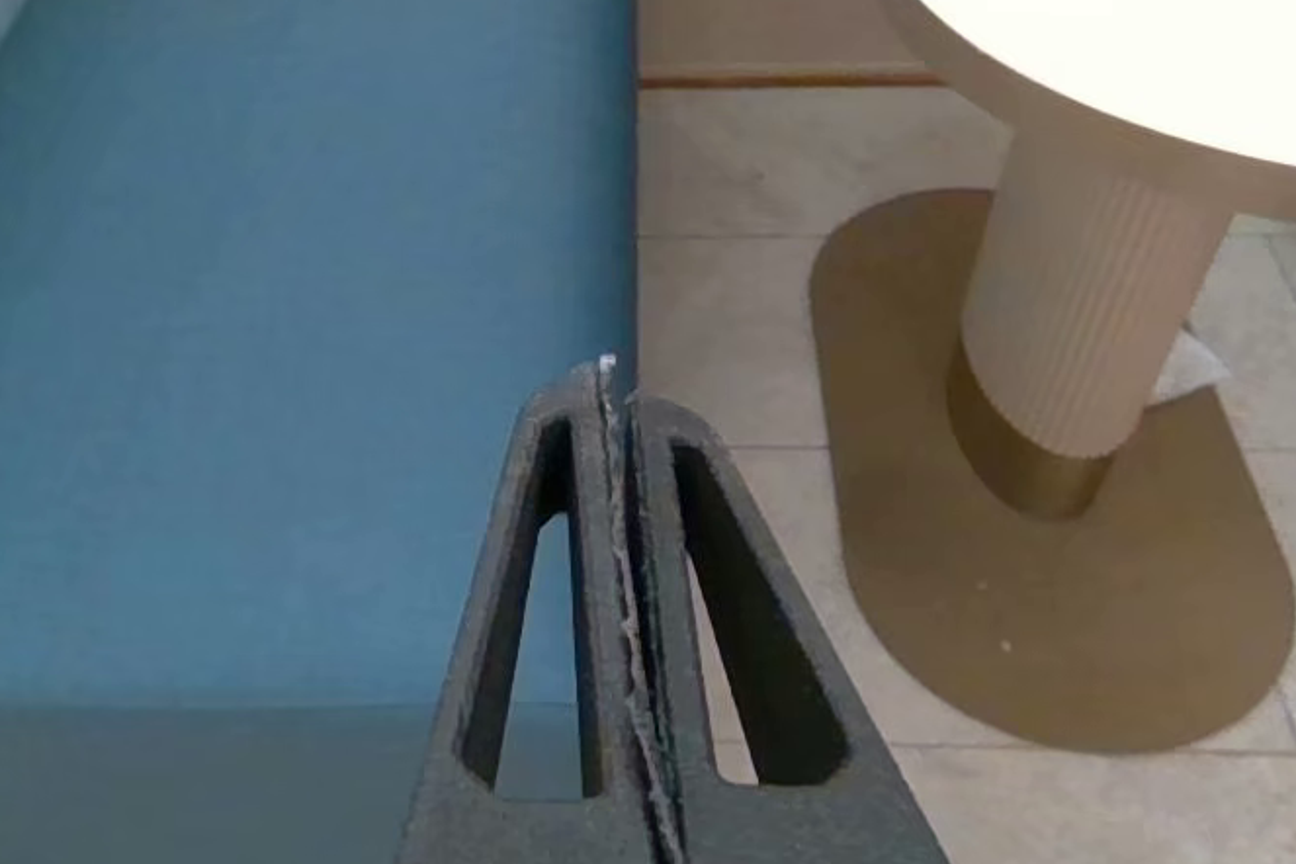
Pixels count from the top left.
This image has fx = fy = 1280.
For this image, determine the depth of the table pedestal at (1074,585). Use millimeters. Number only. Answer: 1102
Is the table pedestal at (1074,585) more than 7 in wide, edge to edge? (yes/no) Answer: Yes.
